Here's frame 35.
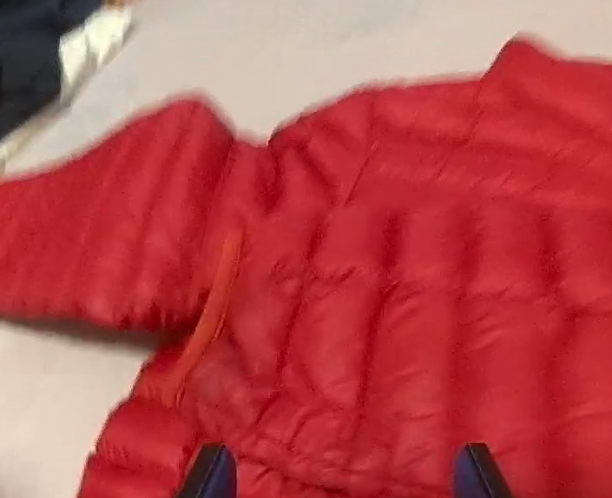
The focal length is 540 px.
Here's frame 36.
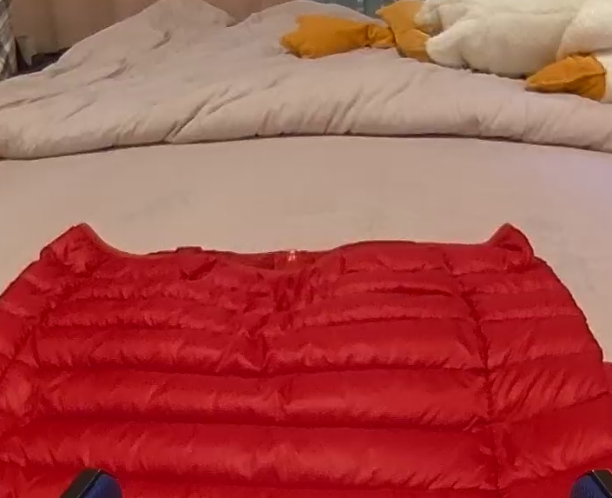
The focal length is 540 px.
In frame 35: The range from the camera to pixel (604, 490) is 14 centimetres.
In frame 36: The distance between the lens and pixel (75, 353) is 30 centimetres.
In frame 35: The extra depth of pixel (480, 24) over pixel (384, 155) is 13 centimetres.
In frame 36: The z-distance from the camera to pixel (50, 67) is 114 centimetres.
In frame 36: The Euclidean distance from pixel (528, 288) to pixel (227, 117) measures 58 centimetres.
